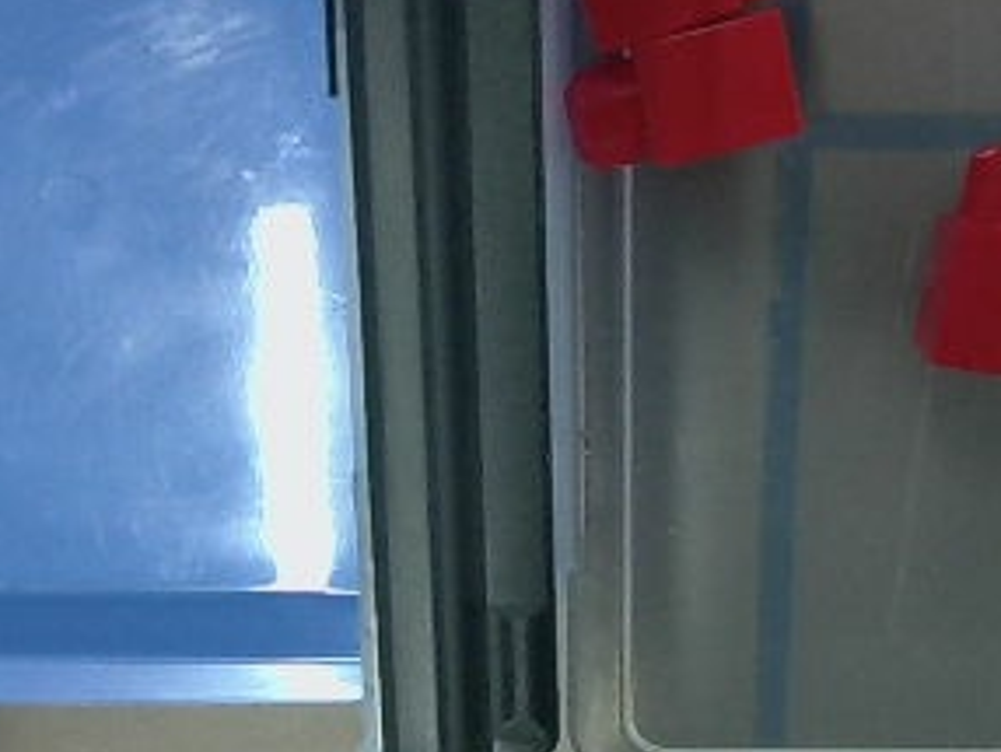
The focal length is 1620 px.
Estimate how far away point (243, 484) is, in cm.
47.1
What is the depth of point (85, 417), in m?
0.469
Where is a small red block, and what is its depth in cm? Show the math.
Pixel: (701, 92)
Edge pixels: (575, 126), (792, 69)
Apparent size = √((792 − 575)² + (126 − 69)²) = 224 px
Actual size ≈ 5.5 cm
Distance = focal length × actual size ÷ apparent size = 1620 × 5.5 ÷ 224 = 39.8 cm
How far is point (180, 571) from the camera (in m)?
0.478
